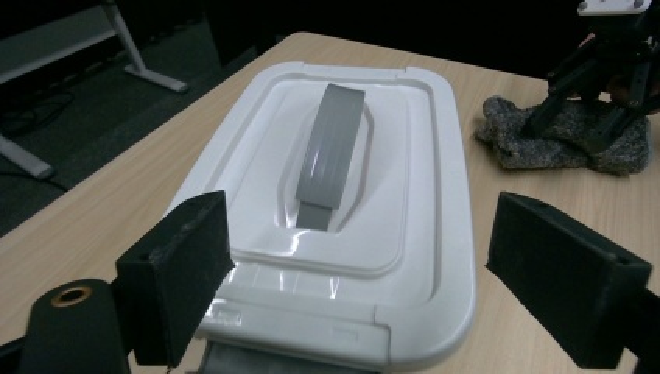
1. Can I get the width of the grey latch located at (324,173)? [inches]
about 0.9 in
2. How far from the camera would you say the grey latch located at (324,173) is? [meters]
about 0.179 m
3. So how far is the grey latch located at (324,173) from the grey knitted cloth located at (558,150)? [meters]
about 0.319 m
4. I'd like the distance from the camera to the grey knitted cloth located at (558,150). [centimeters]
about 36.9 cm
